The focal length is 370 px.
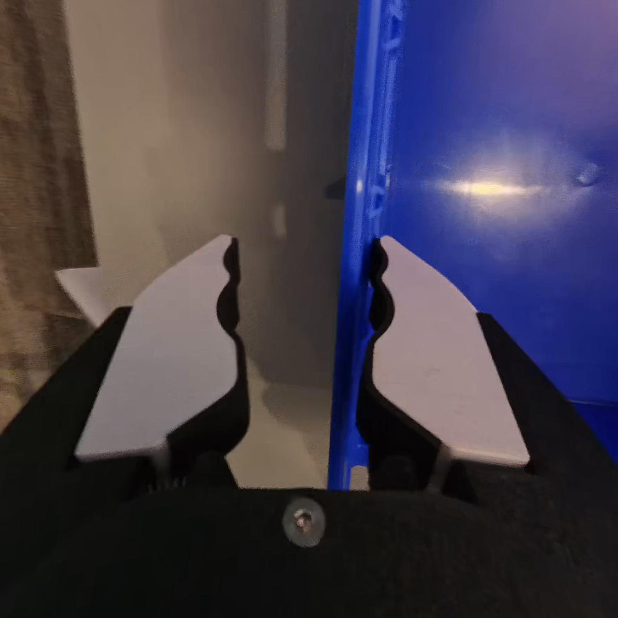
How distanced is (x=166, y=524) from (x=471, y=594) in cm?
3.9

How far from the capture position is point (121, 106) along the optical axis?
0.589 feet

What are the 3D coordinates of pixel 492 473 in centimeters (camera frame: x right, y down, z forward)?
(3.0, 2.5, 6.4)

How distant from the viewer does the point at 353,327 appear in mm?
129

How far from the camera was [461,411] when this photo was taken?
0.072m

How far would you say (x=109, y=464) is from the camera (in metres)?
0.063

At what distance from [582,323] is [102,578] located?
231 millimetres

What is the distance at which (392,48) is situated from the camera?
0.111 meters

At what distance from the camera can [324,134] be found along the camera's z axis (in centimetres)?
17.3

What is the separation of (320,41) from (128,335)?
15.2 cm

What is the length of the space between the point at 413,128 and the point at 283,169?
0.067 m

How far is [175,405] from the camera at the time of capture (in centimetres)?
7.2

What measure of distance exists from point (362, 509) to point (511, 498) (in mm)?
24

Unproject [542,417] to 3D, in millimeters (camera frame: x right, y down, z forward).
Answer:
(43, 19, 71)

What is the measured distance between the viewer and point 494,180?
17.2 centimetres

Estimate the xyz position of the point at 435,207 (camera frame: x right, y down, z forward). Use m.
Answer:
(0.065, -0.054, 0.182)

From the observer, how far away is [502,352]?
8.3cm

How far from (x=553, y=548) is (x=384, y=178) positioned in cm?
12.2
